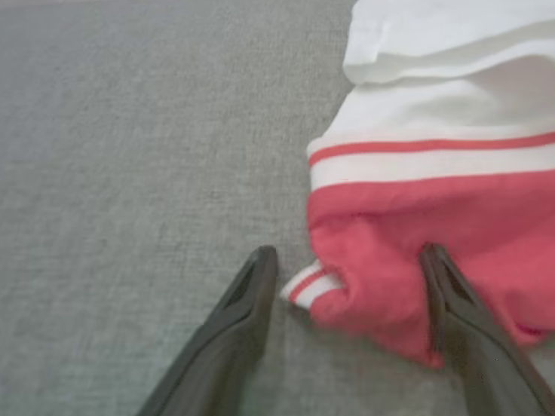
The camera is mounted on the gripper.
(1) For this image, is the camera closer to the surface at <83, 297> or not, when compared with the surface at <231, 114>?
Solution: yes
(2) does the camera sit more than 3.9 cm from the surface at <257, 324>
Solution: yes
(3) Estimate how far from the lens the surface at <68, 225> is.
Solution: around 12.2 cm
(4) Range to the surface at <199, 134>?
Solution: around 14.0 cm
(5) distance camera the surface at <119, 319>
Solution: around 9.9 cm
